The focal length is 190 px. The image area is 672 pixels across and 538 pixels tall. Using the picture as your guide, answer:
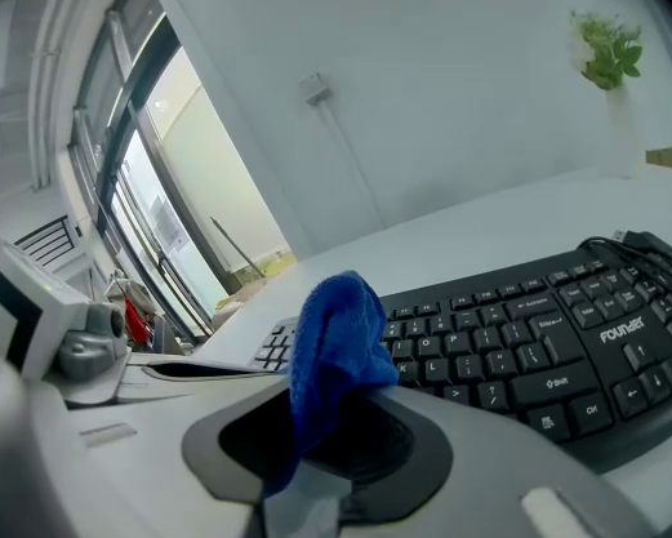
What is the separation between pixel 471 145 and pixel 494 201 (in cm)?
26.0

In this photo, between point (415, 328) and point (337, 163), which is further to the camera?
point (337, 163)

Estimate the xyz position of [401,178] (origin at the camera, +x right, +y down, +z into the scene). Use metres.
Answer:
(0.206, -0.281, 0.567)

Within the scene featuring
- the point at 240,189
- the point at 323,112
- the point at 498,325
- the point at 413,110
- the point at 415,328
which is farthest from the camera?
the point at 240,189

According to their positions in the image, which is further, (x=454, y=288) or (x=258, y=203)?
(x=258, y=203)

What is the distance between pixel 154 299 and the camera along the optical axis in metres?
1.969

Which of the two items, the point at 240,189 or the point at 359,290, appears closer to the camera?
the point at 359,290

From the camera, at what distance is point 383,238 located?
1.510 feet

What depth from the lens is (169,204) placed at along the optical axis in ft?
4.072

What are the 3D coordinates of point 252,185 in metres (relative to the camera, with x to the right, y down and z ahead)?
(-0.487, -0.499, 1.040)

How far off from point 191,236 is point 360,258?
1476 mm

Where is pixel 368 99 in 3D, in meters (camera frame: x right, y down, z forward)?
(0.103, -0.506, 0.480)

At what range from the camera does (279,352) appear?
0.190 m

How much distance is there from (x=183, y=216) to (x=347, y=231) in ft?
4.356

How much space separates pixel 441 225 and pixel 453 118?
0.376 metres

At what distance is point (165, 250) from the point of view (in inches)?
60.48

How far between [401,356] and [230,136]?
864 mm

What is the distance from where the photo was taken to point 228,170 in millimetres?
1031

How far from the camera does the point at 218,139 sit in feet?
3.101

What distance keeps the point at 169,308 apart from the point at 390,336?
2919 millimetres

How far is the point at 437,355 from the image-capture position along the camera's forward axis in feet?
0.365

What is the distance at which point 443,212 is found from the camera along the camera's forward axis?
0.431m

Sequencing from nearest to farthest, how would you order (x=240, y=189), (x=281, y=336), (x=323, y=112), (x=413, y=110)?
(x=281, y=336)
(x=413, y=110)
(x=323, y=112)
(x=240, y=189)
